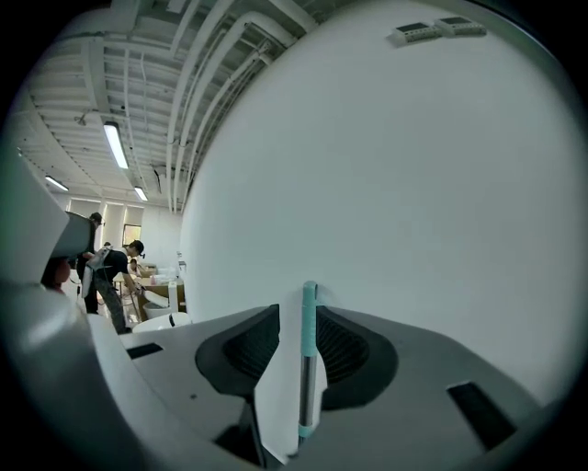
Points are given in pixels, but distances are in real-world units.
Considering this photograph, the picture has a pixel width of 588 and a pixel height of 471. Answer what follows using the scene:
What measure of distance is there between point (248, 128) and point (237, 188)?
0.28 m

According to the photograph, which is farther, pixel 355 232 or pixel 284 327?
pixel 284 327

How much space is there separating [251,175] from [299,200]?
222mm

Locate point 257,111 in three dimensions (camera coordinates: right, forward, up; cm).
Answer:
(-15.5, 43.8, 50.3)

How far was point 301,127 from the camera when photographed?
0.789 ft

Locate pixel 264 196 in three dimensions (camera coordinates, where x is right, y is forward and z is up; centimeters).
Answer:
(-7.2, 30.0, 9.0)

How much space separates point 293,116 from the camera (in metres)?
0.27

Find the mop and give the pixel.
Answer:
(308,360)

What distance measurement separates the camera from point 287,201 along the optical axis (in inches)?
9.58

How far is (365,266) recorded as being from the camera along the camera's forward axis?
0.14 m

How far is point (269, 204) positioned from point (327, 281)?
0.627ft

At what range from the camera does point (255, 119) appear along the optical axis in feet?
1.41

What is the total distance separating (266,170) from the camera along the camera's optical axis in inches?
12.12

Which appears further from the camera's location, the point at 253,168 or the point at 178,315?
the point at 178,315

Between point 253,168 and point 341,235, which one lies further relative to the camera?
point 253,168

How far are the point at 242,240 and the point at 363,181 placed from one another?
31.1 cm

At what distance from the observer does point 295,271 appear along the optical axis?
212 millimetres

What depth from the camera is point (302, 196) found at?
218 mm
